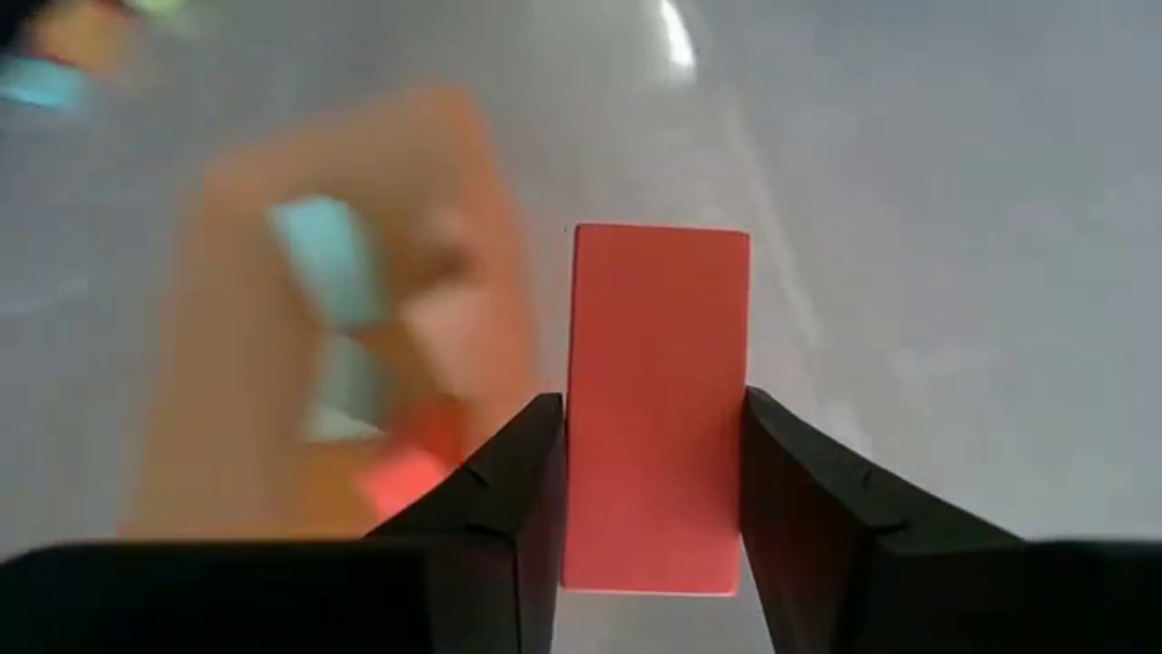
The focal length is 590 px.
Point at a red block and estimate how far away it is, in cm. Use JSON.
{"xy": [659, 275], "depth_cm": 10.1}
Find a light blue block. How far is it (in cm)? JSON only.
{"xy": [329, 247], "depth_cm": 25.8}
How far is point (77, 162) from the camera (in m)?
0.394
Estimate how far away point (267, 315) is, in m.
0.259
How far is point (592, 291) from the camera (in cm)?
10.2
